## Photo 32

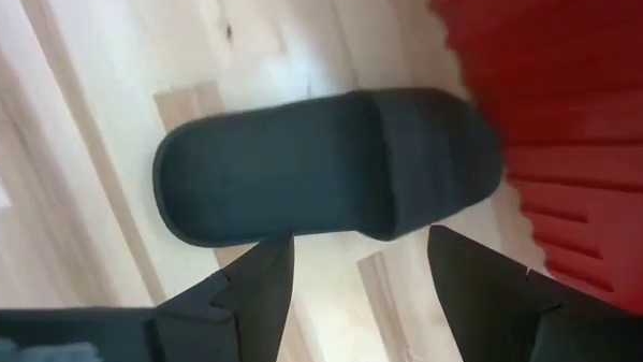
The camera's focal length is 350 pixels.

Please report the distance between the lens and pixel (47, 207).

Around 20.5cm

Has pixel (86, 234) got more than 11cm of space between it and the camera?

Yes

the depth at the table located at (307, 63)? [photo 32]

Around 24.0cm

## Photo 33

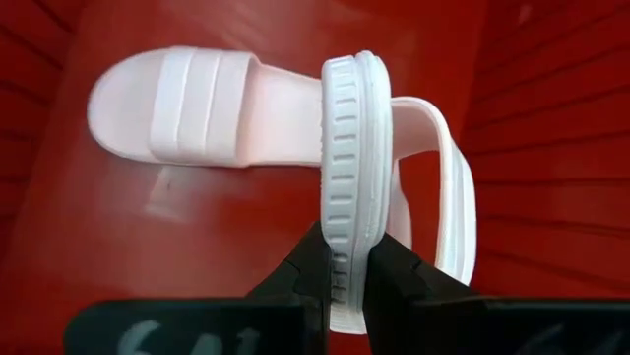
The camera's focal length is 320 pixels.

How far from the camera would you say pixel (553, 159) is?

Around 25.3cm

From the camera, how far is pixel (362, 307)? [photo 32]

Around 26.2cm

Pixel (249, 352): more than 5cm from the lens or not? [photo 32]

Yes

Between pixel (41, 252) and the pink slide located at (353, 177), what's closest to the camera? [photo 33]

The pink slide located at (353, 177)

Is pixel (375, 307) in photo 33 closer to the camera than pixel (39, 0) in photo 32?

Yes

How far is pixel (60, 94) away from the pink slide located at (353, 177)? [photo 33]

Around 29.0cm

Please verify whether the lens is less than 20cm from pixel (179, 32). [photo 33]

No

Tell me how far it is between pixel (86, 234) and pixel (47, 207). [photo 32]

Around 2.6cm

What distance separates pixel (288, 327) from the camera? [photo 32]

Around 24.7cm

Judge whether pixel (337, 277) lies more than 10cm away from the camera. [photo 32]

Yes

